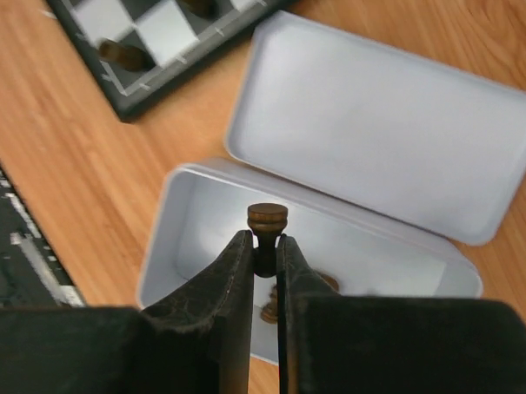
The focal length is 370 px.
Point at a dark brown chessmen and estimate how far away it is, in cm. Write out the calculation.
Location: (120, 54)
Edge pixels: (98, 47), (149, 64)
Apparent size = sqrt((149 - 98)^2 + (64 - 47)^2) = 54 px
Physical size: about 3.5 cm
Distance = focal length * physical size / apparent size = 370 * 3.5 / 54 = 24.0 cm
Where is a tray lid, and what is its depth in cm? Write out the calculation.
Location: (383, 128)
Edge pixels: (244, 82), (522, 176)
Apparent size = sqrt((522 - 244)^2 + (176 - 82)^2) = 293 px
Physical size: about 19.3 cm
Distance = focal length * physical size / apparent size = 370 * 19.3 / 293 = 24.4 cm
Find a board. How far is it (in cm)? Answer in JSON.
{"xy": [140, 19], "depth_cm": 24.4}
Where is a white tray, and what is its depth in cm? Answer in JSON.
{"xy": [386, 259], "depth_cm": 26.7}
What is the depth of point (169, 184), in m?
0.224
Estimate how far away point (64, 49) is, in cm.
27.2
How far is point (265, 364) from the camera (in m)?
0.294
